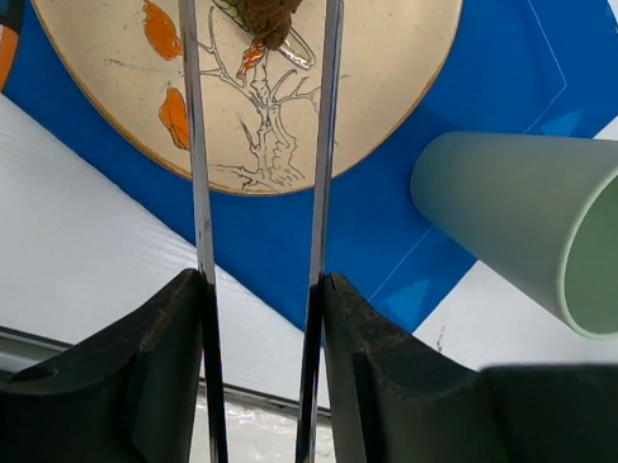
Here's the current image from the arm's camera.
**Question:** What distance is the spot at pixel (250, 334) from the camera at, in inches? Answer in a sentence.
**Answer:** The spot at pixel (250, 334) lies at roughly 12 inches from the camera.

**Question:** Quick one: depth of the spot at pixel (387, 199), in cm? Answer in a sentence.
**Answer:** The spot at pixel (387, 199) lies at roughly 31 centimeters from the camera.

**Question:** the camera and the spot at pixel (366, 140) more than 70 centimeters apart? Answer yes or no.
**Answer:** no

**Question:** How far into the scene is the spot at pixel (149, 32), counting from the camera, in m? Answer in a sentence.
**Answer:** The estimated depth of the spot at pixel (149, 32) from the camera is 0.22 meters.

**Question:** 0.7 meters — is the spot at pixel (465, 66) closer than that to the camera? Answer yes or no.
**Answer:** yes

